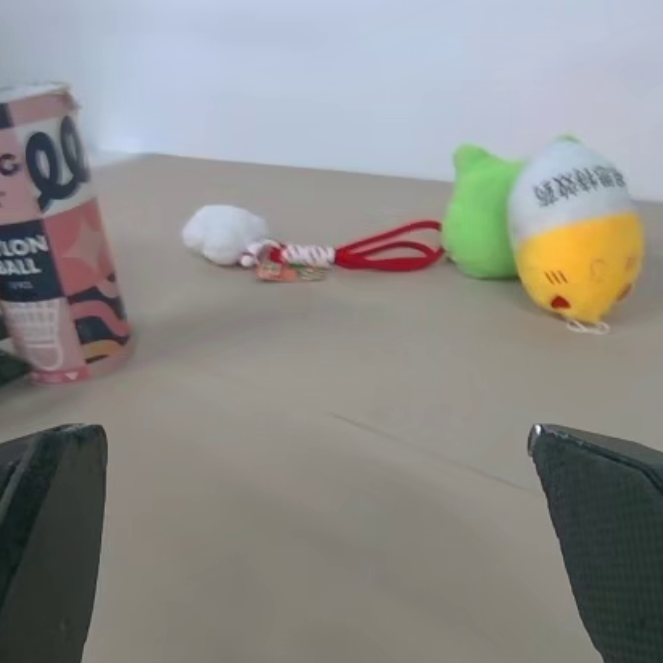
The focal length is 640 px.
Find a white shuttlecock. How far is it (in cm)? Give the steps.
Pixel: (218, 232)
Endpoints: (210, 260), (239, 208)
Apparent span = √((239 − 210)² + (260 − 208)²) = 60 px
Actual span ≈ 4.5 cm
Distance from the camera = focal length × actual span ÷ apparent span = 640 × 4.5 ÷ 60 = 48.0 cm
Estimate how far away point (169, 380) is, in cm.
33.8
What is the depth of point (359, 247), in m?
0.435
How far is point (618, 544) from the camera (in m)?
0.078
